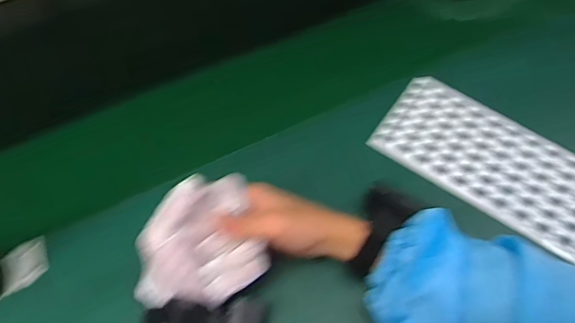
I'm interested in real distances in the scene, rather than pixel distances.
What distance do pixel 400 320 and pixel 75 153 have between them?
1.539ft

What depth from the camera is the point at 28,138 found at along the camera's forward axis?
590mm

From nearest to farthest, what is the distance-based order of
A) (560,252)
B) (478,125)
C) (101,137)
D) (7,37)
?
(560,252) < (478,125) < (7,37) < (101,137)

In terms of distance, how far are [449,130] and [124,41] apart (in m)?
0.697

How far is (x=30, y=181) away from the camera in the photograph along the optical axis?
0.590 meters

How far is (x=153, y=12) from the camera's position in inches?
36.18

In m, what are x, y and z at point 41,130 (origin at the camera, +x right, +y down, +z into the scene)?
(-0.308, -0.041, 0.600)

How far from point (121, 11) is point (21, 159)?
0.441 m

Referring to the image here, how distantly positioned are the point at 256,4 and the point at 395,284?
69.1cm

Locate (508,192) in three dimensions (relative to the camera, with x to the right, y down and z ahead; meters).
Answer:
(0.234, 0.033, 0.462)

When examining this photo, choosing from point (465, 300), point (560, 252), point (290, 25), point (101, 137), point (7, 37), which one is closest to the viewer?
point (465, 300)

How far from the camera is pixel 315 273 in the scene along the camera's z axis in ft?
1.471

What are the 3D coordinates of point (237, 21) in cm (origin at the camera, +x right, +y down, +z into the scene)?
(-10.0, -28.8, 92.1)

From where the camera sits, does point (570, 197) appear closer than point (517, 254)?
No

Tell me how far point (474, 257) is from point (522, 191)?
0.426ft

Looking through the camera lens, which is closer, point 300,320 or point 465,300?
point 465,300

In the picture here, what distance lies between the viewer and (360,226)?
0.405 m

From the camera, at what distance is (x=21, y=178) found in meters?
0.584

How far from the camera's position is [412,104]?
52.4cm

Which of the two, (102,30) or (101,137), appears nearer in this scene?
(101,137)

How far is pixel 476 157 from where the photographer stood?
19.07 inches

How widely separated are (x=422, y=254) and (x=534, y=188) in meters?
0.179

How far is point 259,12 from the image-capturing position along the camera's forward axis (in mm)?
906
